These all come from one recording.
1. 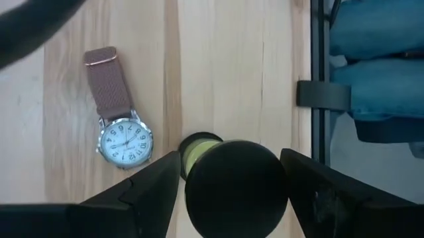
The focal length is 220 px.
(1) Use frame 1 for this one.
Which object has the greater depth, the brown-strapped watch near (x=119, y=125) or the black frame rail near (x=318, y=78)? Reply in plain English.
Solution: I think the black frame rail.
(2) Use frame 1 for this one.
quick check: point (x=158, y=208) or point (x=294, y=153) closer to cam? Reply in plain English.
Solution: Point (x=158, y=208) is closer to the camera.
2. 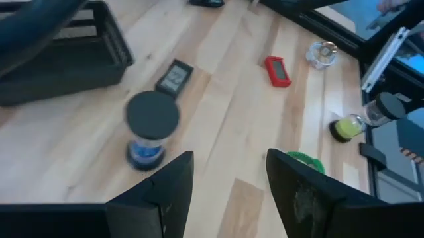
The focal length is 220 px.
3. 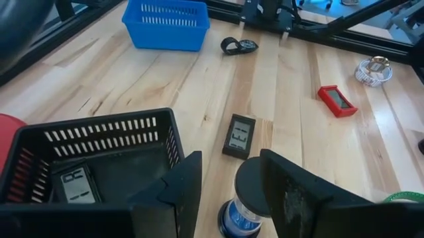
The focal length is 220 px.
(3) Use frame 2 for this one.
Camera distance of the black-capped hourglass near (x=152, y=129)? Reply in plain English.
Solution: I'd estimate 176 mm.
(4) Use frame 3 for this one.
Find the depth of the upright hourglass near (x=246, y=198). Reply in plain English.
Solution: The camera is 148 mm from the upright hourglass near (x=246, y=198).
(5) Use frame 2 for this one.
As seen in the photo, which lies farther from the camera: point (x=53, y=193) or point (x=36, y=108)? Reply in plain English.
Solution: It would be point (x=36, y=108).
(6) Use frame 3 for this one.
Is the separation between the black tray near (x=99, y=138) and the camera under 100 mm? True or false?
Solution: false
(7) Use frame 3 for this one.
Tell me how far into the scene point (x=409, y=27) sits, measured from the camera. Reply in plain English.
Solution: I'd estimate 1829 mm.
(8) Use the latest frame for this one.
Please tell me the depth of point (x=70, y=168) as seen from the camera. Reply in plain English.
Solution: About 234 mm.
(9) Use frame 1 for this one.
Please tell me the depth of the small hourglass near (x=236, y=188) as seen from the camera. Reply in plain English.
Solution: Depth: 86 mm.
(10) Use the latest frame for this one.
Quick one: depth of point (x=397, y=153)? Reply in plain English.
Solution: It's roughly 323 mm from the lens.
